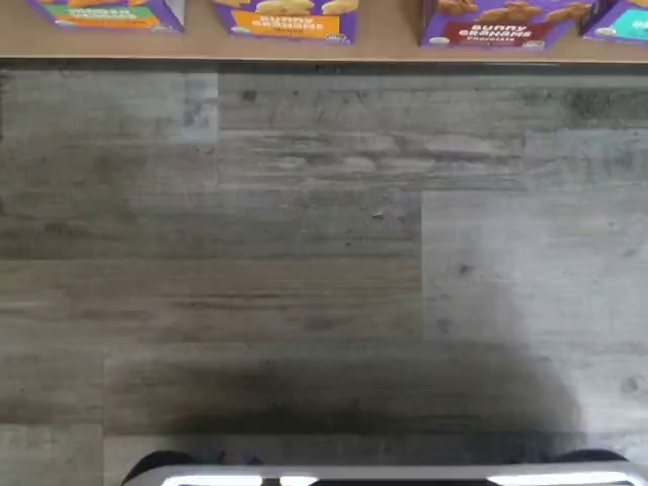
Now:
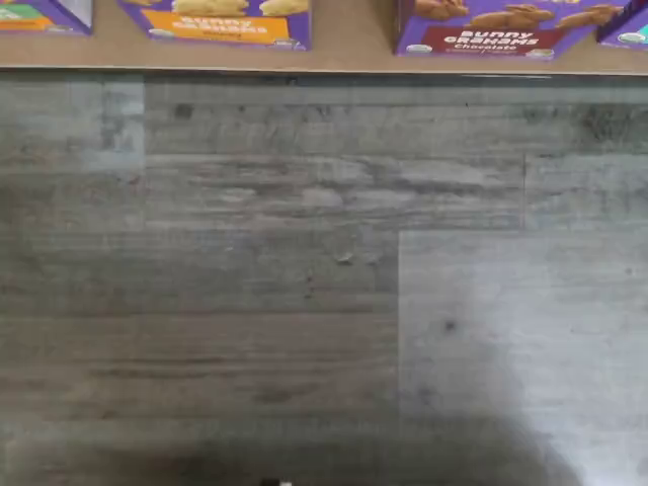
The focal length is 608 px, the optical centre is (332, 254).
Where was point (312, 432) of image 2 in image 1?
[351, 355]
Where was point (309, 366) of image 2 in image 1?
[349, 300]
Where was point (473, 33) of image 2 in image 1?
[481, 27]
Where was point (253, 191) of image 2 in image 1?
[304, 159]
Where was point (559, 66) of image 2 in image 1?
[549, 55]
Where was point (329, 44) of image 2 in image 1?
[368, 39]
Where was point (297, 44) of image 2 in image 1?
[344, 38]
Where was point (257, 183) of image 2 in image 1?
[308, 153]
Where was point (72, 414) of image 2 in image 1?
[159, 338]
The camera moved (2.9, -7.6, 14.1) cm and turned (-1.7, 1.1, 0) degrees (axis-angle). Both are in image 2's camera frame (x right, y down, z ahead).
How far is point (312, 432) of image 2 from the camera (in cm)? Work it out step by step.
Same point in image 1: (351, 355)
Lens distortion: small
With the camera's turn undone = (351, 355) rotated by (1.7, -1.1, 0) degrees = (339, 337)
Disparity in y = 337 - 432 = -95 px
Pixels from centre = 337 - 254 = 83 px
Depth = (focal length * move down - pixels from centre * move ahead) / disparity = (608 * (-7.6) - 83 * 14.1) / (-95) = (-4620.8 - 1170.3) / (-95) = -5791.1 / (-95) = 61.0 cm
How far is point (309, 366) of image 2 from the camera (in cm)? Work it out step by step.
Same point in image 1: (349, 300)
Lens distortion: small
With the camera's turn undone = (349, 300) rotated by (1.7, -1.1, 0) degrees = (337, 282)
Disparity in y = 282 - 366 = -84 px
Pixels from centre = 282 - 254 = 28 px
Depth = (focal length * move down - pixels from centre * move ahead) / disparity = (608 * (-7.6) - 28 * 14.1) / (-84) = (-4620.8 - 394.8) / (-84) = -5015.6 / (-84) = 59.7 cm
